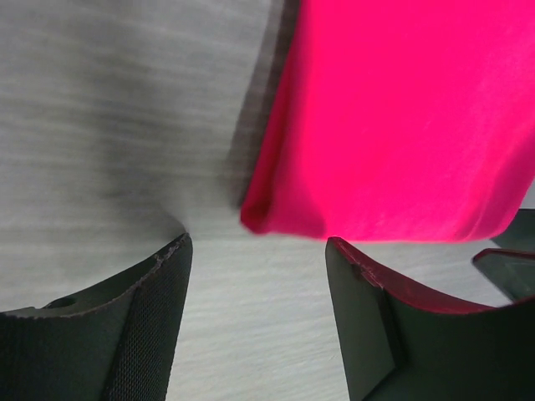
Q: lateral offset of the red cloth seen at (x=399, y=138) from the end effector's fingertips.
7.1 cm right.
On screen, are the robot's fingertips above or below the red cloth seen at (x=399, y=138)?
Below.
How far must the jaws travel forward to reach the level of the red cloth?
5.0 cm.
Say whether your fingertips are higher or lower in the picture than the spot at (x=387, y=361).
Higher.
